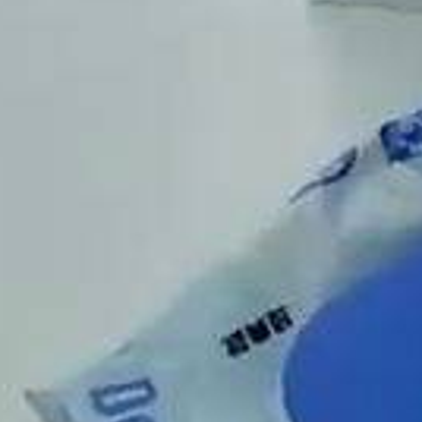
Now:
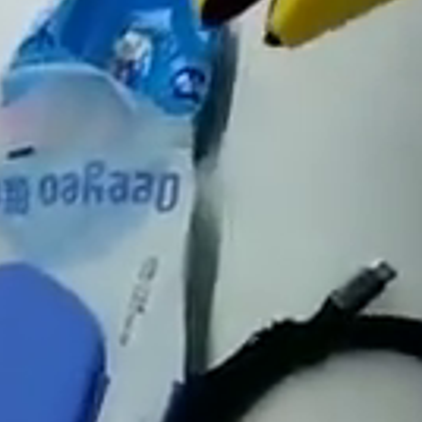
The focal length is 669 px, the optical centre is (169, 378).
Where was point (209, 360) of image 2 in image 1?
out of view
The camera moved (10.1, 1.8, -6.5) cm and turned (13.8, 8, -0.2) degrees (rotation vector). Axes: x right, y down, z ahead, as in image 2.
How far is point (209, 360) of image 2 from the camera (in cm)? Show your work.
In image 1: out of view, so can't triangulate
Estimated depth ≈ 23.1 cm
